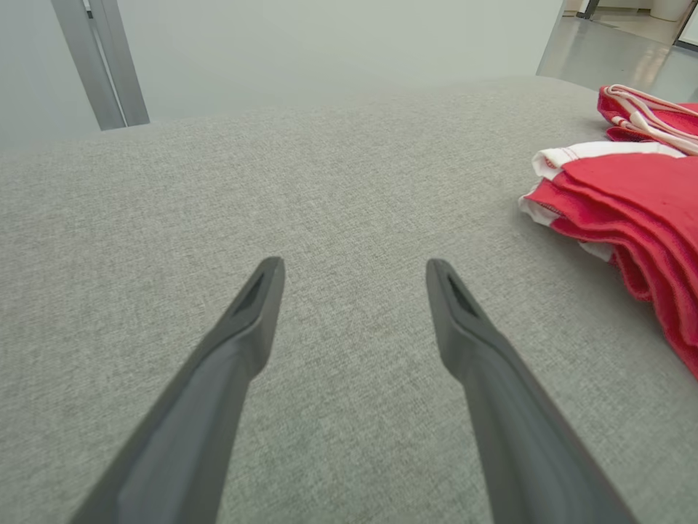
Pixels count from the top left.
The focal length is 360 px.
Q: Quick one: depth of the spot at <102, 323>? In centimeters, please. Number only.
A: 14.4
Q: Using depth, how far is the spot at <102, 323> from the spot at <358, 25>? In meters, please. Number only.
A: 0.666
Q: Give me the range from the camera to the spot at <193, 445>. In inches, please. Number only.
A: 2.4
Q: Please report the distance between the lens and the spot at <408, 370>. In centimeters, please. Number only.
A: 14.3
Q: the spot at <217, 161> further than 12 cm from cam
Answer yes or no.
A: yes
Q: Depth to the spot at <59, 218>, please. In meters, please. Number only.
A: 0.187
